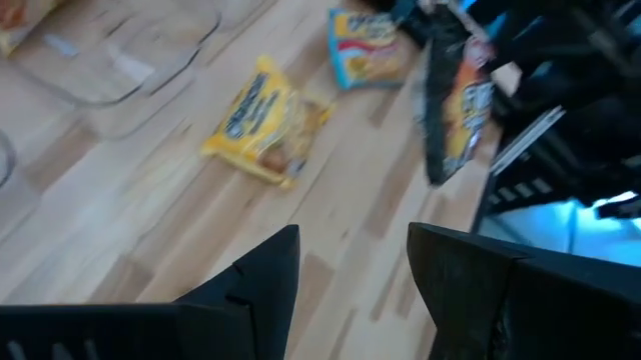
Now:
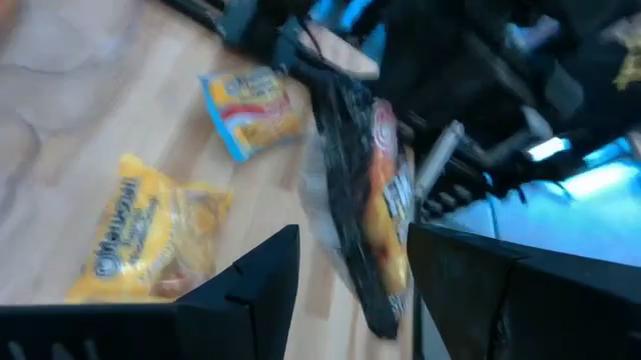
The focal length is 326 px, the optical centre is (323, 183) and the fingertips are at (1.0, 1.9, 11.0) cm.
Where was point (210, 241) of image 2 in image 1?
[308, 138]
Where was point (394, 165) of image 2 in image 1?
[478, 71]
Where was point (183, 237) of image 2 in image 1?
[290, 127]
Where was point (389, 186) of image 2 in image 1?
[470, 90]
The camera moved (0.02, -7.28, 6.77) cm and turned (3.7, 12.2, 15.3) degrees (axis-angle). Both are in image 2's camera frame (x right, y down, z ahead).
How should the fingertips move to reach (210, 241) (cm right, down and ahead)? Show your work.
In image 1: (308, 138)
Lens distortion: small
Corrected for the turn = (308, 138) rotated by (-3.7, -12.2, -15.3) degrees = (229, 173)
Shift in y = 173 - 241 = -68 px
Pixels from centre = 173 - 183 = -10 px
Depth = (focal length * move down - pixels from centre * move ahead) / shift = (326 * (-7.28) - (-10) * 6.77) / (-68) = (-2373.28 - (-67.7)) / (-68) = -2305.58 / (-68) = 33.9 cm
Right of the camera = (x - centre x) * depth / focal length = (210 - 323) * 33.9 / 326 = -11.8 cm
Down from the camera = (y - centre y) * depth / focal length = (241 - 183) * 33.9 / 326 = 6.0 cm
Offset = (right, down, depth) - fingertips = (-11.8, 6.0, 33.9) - (1.0, 1.9, 11.0) = (-12.8, 4.1, 22.9) cm
Would the fingertips close on that exact spot? no
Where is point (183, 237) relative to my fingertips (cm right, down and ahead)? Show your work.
In image 1: (290, 127)
Lens distortion: small
Corrected for the turn = (290, 127) rotated by (-3.7, -12.2, -15.3) degrees = (207, 167)
Shift in y = 167 - 237 = -70 px
Pixels from centre = 167 - 183 = -16 px
Depth = (focal length * move down - pixels from centre * move ahead) / shift = (326 * (-7.28) - (-16) * 6.77) / (-70) = (-2373.28 - (-108.32)) / (-70) = -2264.96 / (-70) = 32.4 cm
Right of the camera = (x - centre x) * depth / focal length = (183 - 323) * 32.4 / 326 = -13.9 cm
Down from the camera = (y - centre y) * depth / focal length = (237 - 183) * 32.4 / 326 = 5.4 cm
Offset = (right, down, depth) - fingertips = (-13.9, 5.4, 32.4) - (1.0, 1.9, 11.0) = (-14.9, 3.5, 21.4) cm
Would the fingertips close on that exact spot? no
